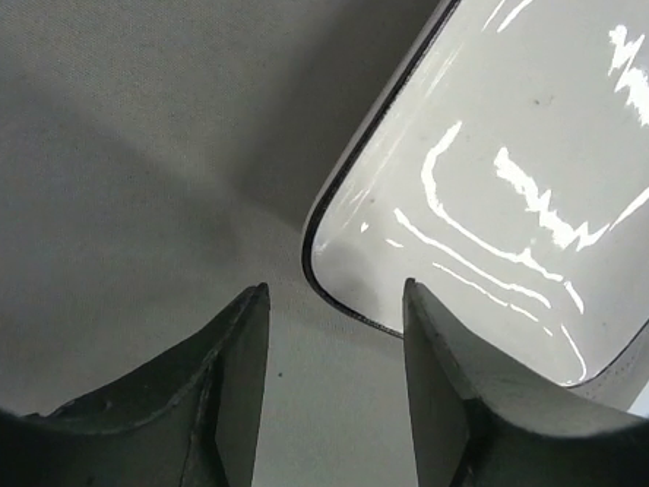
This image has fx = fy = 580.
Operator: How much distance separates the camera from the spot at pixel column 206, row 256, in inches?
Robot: 6.1 inches
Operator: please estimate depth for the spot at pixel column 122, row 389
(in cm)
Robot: 8.3 centimetres
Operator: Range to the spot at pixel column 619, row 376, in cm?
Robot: 28.4 centimetres
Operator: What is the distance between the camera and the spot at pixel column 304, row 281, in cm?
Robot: 17.3 centimetres
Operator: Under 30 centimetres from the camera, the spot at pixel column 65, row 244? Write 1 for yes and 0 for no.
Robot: 1
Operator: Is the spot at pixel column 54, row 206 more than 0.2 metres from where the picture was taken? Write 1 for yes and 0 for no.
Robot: 0
